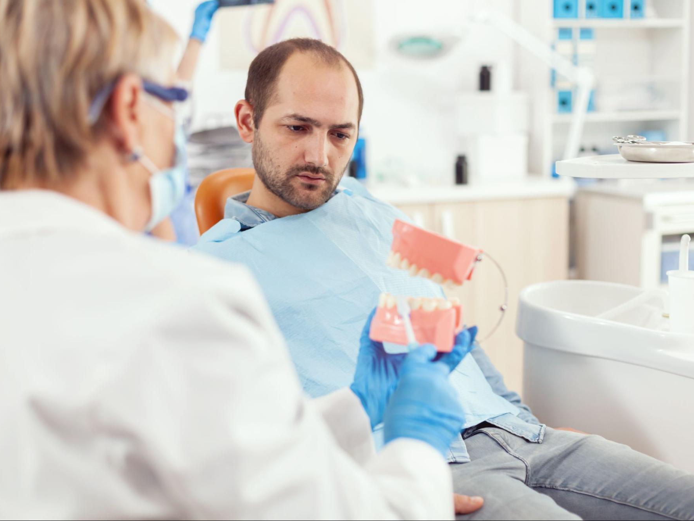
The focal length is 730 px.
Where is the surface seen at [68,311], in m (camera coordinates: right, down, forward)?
(-0.26, 0.05, 0.70)

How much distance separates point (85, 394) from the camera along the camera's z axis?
672mm

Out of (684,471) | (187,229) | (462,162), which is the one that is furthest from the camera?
(462,162)

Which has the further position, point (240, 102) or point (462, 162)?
point (462, 162)

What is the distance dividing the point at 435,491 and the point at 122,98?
556 mm

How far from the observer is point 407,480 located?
2.70ft

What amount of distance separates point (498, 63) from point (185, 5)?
4.43 feet

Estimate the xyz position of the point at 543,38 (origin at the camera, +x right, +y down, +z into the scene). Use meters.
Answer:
(0.85, -0.97, 3.16)

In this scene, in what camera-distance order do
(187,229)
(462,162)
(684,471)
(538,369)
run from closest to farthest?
(684,471) < (538,369) < (187,229) < (462,162)

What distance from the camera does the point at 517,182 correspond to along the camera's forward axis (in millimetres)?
3156

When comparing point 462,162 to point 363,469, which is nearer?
point 363,469

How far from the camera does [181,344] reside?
2.27ft

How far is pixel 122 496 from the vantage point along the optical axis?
70 cm

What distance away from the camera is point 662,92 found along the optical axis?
3.30m

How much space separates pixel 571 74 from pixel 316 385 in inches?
85.7

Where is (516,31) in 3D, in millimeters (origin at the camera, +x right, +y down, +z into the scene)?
(689, -933, 2958)

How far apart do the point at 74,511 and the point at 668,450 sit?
45.2 inches

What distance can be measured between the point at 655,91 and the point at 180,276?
3148 millimetres

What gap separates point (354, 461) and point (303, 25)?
252 centimetres

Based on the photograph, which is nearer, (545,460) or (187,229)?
(545,460)

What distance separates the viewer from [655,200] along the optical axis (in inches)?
108

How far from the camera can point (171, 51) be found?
0.86 m

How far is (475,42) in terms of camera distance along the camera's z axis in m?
3.40
